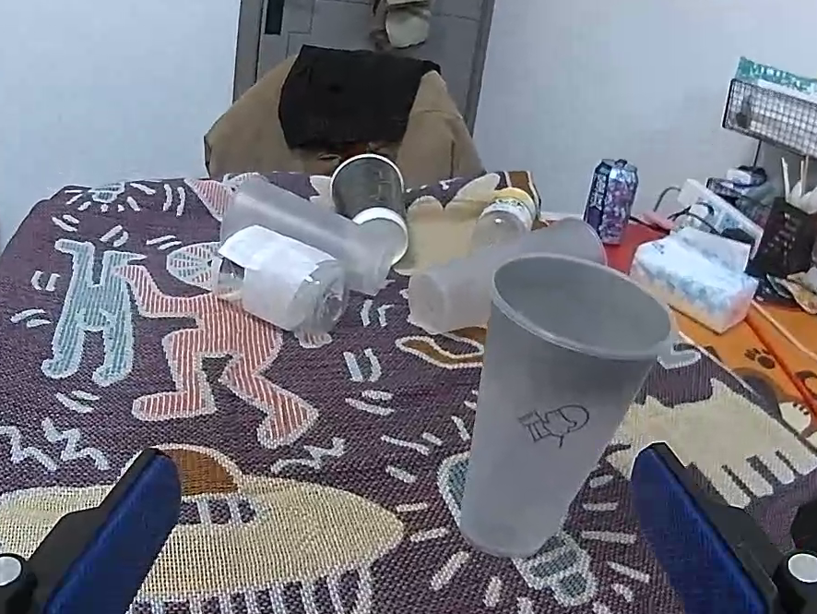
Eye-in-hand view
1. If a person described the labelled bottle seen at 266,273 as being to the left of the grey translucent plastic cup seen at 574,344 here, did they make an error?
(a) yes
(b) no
(b) no
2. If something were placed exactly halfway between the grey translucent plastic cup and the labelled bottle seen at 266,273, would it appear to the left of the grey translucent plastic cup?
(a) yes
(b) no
(a) yes
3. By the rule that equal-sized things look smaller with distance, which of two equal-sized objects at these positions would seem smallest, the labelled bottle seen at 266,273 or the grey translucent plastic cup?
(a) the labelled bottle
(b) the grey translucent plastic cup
(a) the labelled bottle
